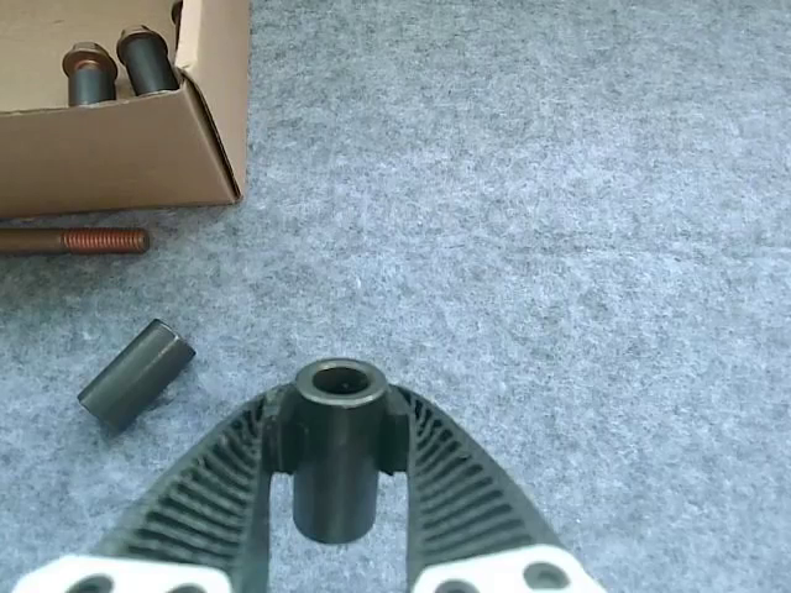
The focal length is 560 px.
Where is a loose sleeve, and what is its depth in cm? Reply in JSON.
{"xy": [137, 372], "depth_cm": 17.8}
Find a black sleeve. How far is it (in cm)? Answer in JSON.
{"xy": [333, 457], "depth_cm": 11.0}
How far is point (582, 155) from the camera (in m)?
0.223
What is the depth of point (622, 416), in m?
0.185
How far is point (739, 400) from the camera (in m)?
0.185
